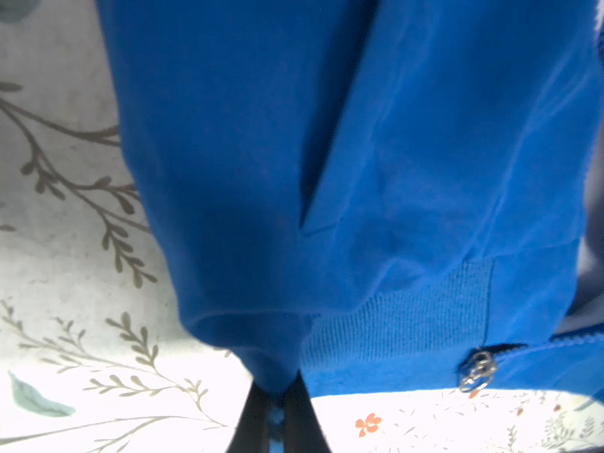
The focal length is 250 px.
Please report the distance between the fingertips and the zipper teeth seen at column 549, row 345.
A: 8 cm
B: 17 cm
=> B
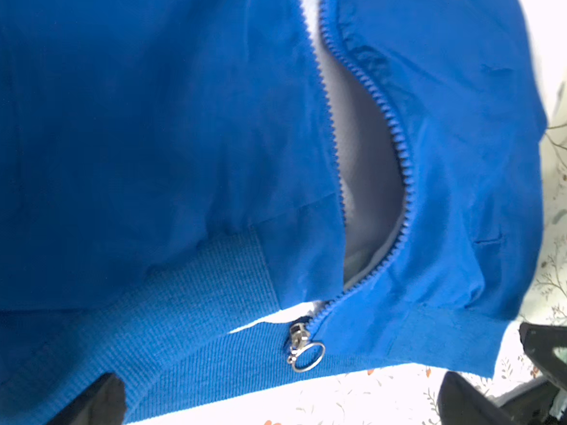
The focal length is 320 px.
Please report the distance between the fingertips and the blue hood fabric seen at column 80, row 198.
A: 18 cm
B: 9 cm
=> B
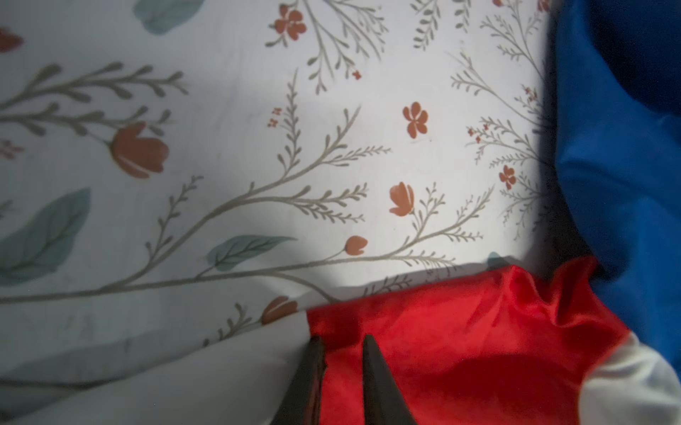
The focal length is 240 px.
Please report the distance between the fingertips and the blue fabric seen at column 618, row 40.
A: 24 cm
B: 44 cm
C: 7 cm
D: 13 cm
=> A
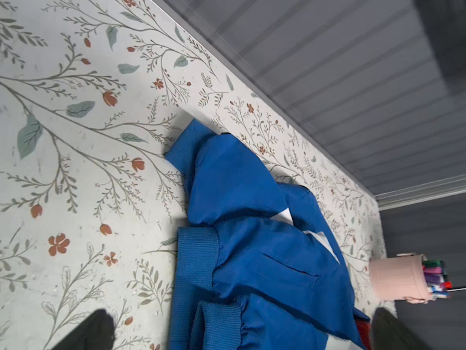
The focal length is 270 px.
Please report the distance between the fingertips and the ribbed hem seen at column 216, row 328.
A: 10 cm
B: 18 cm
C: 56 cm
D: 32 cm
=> B
